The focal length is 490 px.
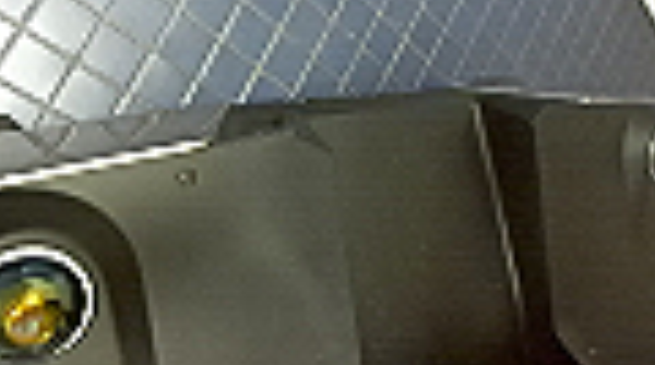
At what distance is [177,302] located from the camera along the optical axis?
9.70 inches

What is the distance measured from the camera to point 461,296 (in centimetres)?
40.0

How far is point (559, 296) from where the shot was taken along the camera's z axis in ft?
1.376

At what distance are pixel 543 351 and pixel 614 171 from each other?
180 millimetres

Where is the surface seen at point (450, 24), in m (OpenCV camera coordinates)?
(0.173, -0.223, 0.715)

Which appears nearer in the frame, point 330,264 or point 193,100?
point 330,264

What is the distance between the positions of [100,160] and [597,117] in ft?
1.360

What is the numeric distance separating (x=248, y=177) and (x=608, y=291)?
37.2cm

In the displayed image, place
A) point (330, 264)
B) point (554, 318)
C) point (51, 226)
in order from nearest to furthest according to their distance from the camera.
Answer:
point (51, 226), point (330, 264), point (554, 318)

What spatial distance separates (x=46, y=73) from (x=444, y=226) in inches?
15.06

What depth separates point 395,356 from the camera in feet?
1.171

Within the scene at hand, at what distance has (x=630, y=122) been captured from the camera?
47.4 cm

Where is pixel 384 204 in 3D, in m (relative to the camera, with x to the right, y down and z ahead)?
(0.043, 0.017, 0.373)

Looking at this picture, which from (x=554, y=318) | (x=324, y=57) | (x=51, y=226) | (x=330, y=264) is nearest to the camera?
(x=51, y=226)

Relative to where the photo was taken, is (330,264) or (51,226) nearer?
(51,226)

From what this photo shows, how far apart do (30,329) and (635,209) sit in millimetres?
511

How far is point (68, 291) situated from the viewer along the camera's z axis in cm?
20.9

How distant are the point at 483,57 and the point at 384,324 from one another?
0.530 m

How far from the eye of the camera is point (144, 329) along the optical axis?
0.234 metres

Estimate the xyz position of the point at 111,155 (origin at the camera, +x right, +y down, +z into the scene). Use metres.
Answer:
(-0.106, -0.013, 0.237)

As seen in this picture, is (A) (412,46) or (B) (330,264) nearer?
(B) (330,264)

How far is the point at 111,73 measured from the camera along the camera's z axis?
47.7 centimetres

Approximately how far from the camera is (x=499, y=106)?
16.87 inches
